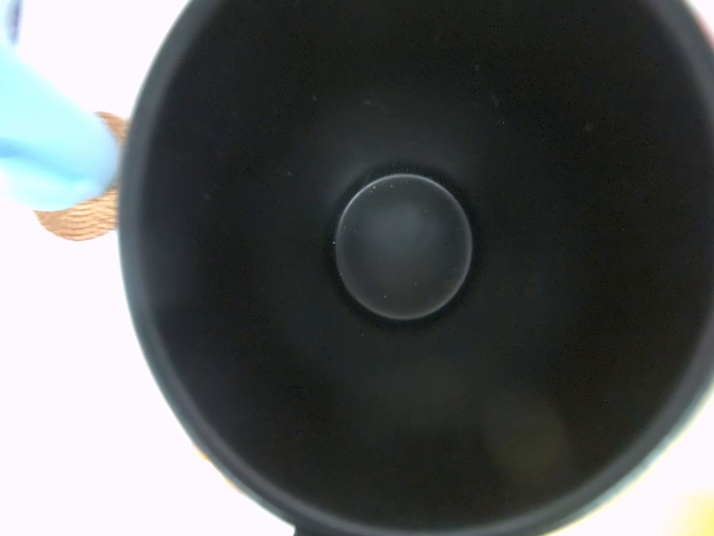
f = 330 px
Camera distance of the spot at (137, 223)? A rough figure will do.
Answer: 6 centimetres
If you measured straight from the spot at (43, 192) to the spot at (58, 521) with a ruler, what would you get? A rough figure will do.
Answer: 22 centimetres
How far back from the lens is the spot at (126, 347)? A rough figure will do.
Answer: 26 centimetres
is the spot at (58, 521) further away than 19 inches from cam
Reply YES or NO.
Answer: NO
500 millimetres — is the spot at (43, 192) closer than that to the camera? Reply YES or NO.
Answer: YES
